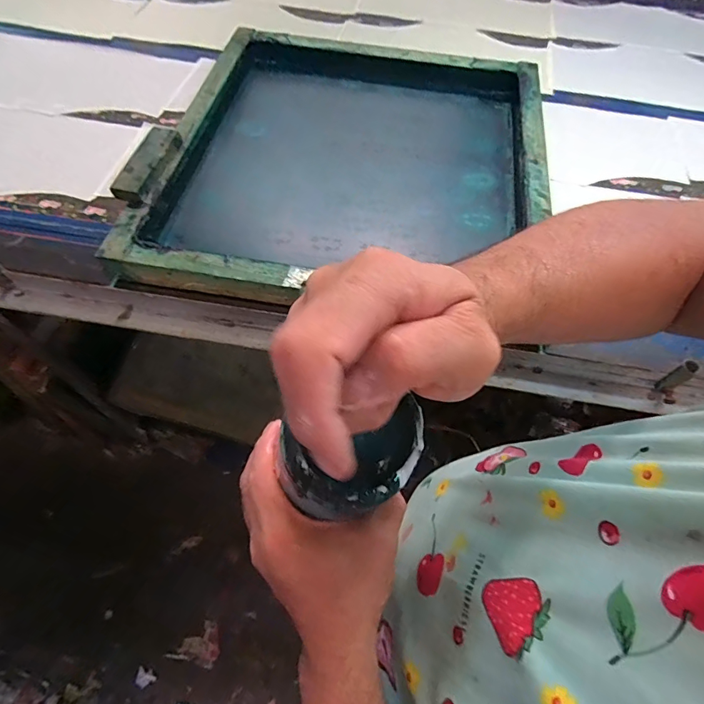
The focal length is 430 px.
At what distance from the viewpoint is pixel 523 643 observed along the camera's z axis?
24.0 cm

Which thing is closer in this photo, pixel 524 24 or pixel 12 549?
pixel 524 24

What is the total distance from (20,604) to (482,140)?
1746mm

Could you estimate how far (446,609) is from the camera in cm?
29.8

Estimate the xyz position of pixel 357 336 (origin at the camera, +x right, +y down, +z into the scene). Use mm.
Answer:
(2, -5, 138)

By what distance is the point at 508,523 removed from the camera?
0.975 feet

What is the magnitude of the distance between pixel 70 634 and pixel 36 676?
11.2 centimetres

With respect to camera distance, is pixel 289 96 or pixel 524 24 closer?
pixel 289 96

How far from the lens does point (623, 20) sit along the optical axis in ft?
3.795

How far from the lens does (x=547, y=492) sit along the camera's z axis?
0.915 feet

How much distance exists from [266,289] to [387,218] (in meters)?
0.256

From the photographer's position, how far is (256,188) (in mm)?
733

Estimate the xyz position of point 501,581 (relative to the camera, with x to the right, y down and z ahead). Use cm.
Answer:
(9.6, 14.7, 27.4)

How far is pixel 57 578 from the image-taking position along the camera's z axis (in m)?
1.306

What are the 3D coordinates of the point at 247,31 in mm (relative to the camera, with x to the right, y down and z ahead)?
(-221, -680, 908)

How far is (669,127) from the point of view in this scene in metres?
0.891

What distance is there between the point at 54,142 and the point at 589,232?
91.2cm

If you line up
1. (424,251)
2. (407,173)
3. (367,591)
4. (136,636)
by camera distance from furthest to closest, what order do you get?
(136,636), (407,173), (424,251), (367,591)

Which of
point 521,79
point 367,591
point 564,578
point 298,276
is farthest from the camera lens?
point 521,79

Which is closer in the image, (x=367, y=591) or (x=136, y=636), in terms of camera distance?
(x=367, y=591)

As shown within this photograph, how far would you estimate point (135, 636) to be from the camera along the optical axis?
4.142 feet

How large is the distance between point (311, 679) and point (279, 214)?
613mm

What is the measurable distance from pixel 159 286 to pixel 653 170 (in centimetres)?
102.7
